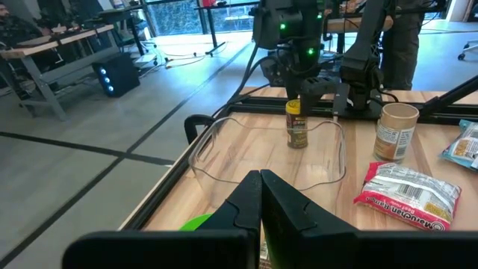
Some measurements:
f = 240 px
Q1. how much further forward from the jaw tips to the tan cylindrical can at <397, 122>
A1. 0.322 m

Q2. Left of the end effector or right of it, where's the tan cylindrical can at <397, 122>?
A2. Right

